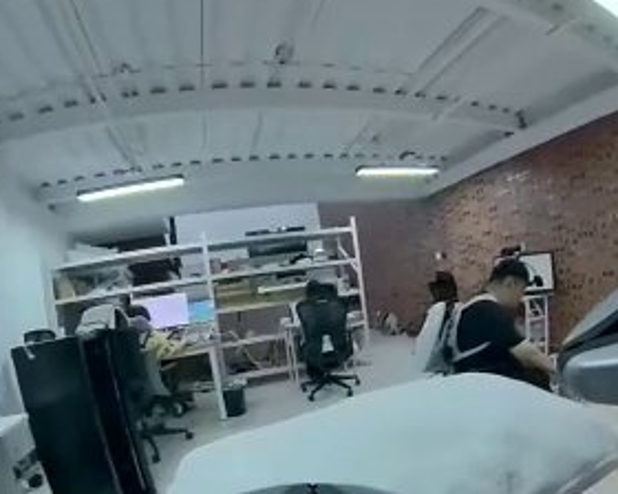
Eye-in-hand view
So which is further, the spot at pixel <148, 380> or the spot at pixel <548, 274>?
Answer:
spot at pixel <548, 274>
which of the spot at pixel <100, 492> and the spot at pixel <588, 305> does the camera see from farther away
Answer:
spot at pixel <588, 305>
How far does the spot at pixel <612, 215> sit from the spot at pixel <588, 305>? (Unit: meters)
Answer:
1.00
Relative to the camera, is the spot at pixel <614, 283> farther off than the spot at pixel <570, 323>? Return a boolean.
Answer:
false
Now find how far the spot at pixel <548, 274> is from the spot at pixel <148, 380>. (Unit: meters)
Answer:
4.32
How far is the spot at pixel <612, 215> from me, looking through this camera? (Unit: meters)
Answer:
2.78
